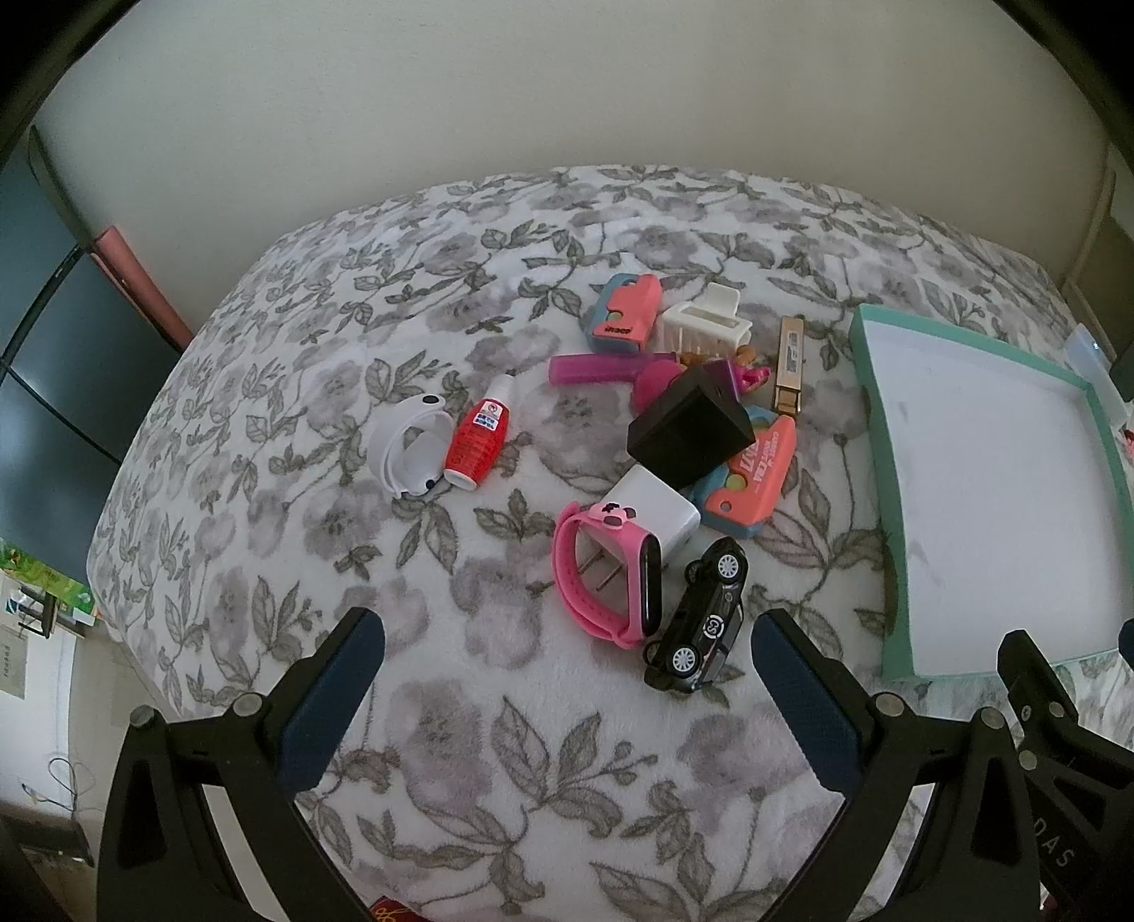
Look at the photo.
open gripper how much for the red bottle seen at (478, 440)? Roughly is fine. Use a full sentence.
A grasp on the red bottle seen at (478, 440) requires a jaw opening of about 3 cm.
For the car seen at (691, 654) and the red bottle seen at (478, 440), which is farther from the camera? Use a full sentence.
Between the red bottle seen at (478, 440) and the car seen at (691, 654), the one that lies farther from the camera is the red bottle.
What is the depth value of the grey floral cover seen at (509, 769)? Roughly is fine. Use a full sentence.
As far as I can tell, the grey floral cover seen at (509, 769) is 18 cm from the camera.
